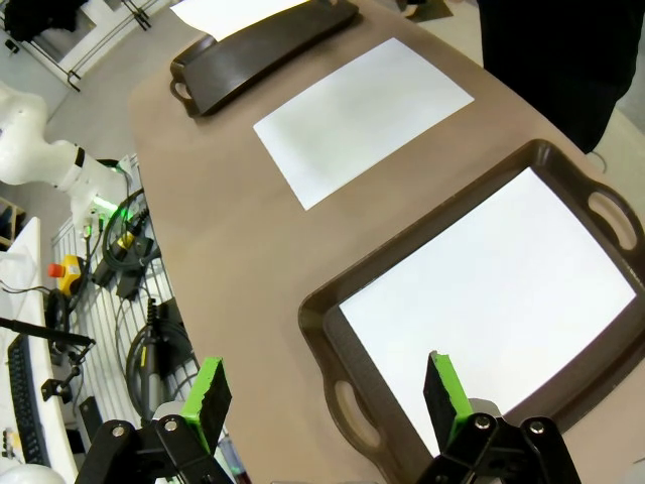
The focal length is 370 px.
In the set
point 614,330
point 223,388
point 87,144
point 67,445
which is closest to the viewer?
point 223,388

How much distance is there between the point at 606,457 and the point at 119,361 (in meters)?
0.89

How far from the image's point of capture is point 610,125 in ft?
4.02

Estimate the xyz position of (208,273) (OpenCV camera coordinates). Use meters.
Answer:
(-0.172, 0.031, 0.522)

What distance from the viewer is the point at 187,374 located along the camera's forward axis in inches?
25.02

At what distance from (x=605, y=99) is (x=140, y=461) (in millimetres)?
796

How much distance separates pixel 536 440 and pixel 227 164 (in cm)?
58.8

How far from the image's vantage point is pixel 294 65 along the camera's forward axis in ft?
2.04

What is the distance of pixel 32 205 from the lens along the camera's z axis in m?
2.69

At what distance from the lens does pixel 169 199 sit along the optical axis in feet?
1.99

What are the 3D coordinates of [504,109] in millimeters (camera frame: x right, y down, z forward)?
(259, -206, 452)

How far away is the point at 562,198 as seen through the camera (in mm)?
380

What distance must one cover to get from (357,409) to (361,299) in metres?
0.13

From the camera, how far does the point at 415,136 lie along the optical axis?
484 millimetres

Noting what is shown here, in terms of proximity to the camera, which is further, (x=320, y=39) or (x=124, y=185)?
(x=124, y=185)

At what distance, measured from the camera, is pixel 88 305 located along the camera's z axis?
31.43 inches

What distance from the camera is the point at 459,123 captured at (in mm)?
469

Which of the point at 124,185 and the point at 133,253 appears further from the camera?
the point at 124,185

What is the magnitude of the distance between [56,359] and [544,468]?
107.6cm

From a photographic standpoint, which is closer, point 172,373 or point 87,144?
point 172,373

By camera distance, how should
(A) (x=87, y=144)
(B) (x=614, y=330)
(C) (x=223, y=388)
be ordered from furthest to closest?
(A) (x=87, y=144), (B) (x=614, y=330), (C) (x=223, y=388)

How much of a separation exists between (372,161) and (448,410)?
429 millimetres

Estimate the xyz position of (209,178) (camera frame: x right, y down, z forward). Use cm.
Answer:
(-19.5, -12.5, 58.9)
